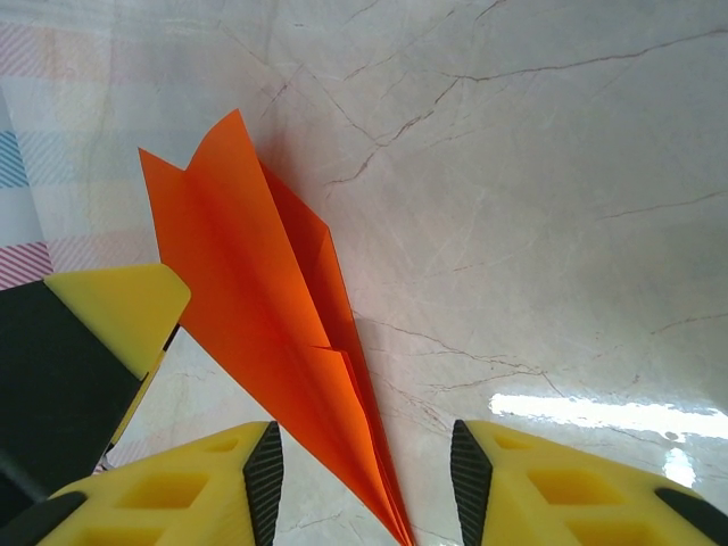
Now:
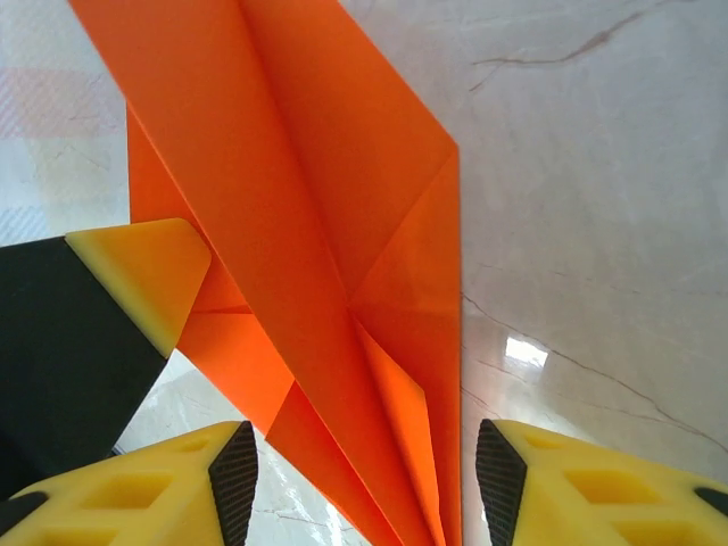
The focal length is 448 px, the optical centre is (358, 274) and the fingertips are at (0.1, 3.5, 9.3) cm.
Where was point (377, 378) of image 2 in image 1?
[317, 379]
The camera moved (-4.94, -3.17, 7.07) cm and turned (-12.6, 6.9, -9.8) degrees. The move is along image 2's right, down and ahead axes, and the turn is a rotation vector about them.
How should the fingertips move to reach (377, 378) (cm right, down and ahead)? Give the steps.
In image 1: (317, 379)
Lens distortion: small
Corrected for the turn = (317, 379) rotated by (12.6, -6.9, 9.8) degrees = (255, 267)
Shift in x = 255 - 377 = -122 px
Pixels from centre = 255 - 358 = -103 px
Depth = (focal length × move right - pixels from centre × move ahead) / shift = (448 × (-4.94) - (-103) × 7.07) / (-122) = (-2213.12 - (-728.21)) / (-122) = -1484.91 / (-122) = 12.2 cm
Right of the camera = (x - centre x) × depth / focal length = (377 - 358) × 12.2 / 448 = 0.5 cm
Down from the camera = (y - centre y) × depth / focal length = (378 - 274) × 12.2 / 448 = 2.8 cm
From the fingertips = (right, down, depth) - fingertips = (0.5, 2.8, 12.2) - (0.1, 3.5, 9.3) = (0.4, -0.7, 2.9) cm
Between the fingers? no
